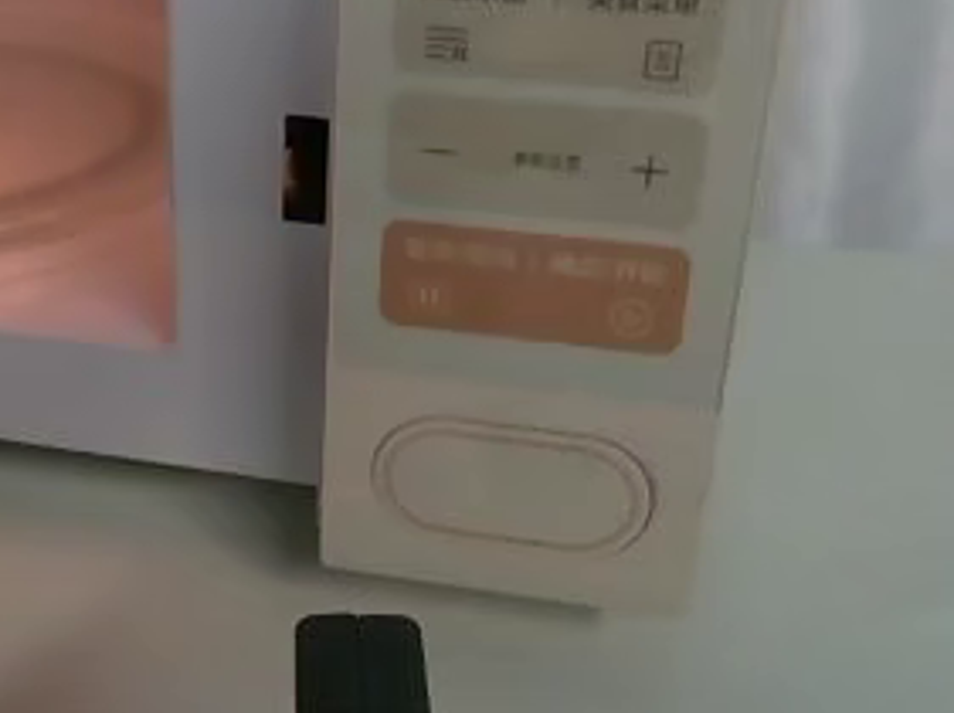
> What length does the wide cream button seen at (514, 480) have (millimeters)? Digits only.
58
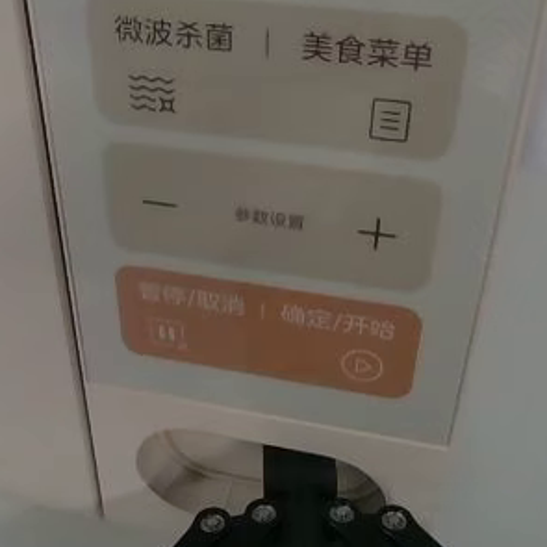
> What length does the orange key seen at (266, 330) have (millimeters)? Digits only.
59
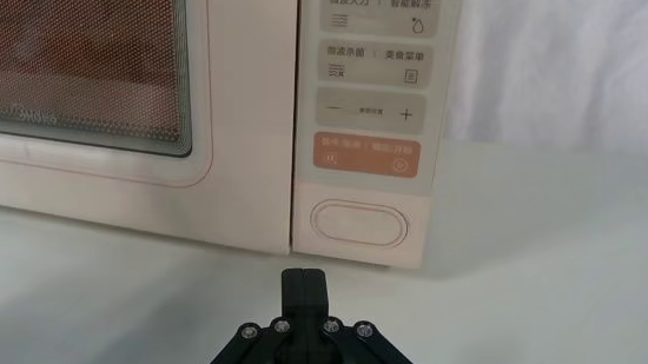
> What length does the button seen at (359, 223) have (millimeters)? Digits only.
57
